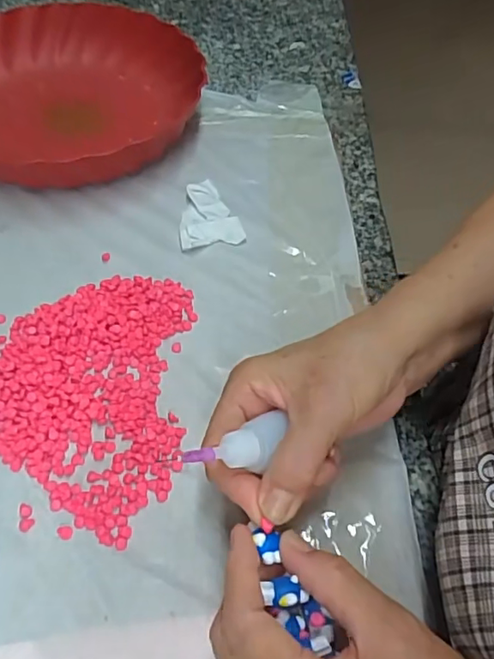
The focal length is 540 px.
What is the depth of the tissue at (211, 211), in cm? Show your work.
Opposite edges: (208, 179), (208, 246)
Actual span ≈ 5.2 cm
Span in the image = 246 - 179 = 67 px
Depth = focal length · actual span / span in the image = 540 · 5.2 / 67 = 41.9 cm
